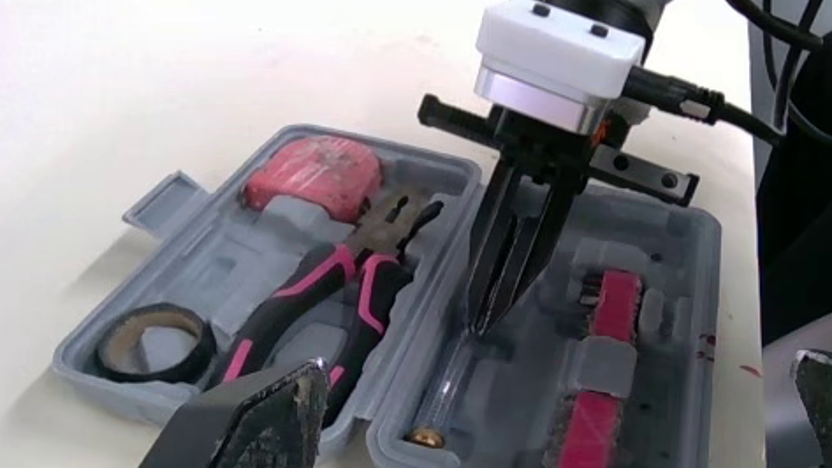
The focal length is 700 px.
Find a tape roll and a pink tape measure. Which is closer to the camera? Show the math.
Tape roll: at (155, 347), depth ≈ 26.1 cm
Pink tape measure: at (313, 175), depth ≈ 33.8 cm
Compare the depths: 26.1 < 33.8
Closer: tape roll
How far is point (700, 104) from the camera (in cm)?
20.7
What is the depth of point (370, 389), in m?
0.249
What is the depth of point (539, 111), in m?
0.208
